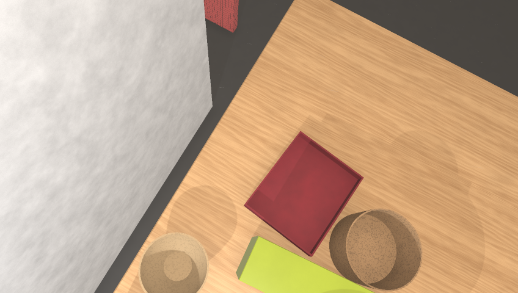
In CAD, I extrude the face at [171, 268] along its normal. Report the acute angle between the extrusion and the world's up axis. 0°.
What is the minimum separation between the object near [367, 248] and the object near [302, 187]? 0.8 centimeters.
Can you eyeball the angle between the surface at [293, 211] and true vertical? 90°.
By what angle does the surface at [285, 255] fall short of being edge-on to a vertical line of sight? 90°.
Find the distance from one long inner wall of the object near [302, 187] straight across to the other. 12.5 centimeters.
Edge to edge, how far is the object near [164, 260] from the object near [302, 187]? 8.9 centimeters.
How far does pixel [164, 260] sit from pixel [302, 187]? 24.2 centimeters.
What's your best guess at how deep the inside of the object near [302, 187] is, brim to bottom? 1.7 centimeters.
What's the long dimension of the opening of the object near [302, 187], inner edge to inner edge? 15.0 centimeters.
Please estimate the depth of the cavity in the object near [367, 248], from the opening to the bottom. 7.0 centimeters.
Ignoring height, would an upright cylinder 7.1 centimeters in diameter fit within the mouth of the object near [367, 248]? Yes.
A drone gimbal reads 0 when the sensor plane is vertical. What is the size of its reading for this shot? 73°.
